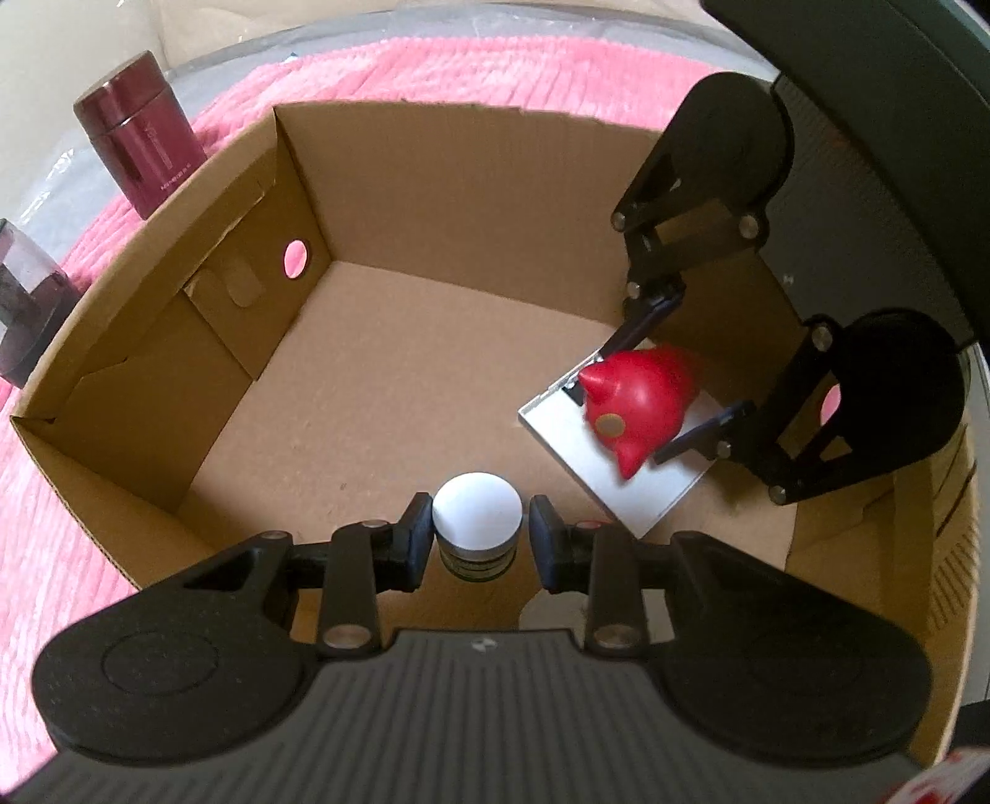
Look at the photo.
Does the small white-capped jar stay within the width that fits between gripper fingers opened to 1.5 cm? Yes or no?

No.

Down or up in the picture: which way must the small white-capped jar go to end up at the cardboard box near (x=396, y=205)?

up

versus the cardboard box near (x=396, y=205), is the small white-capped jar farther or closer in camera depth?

closer

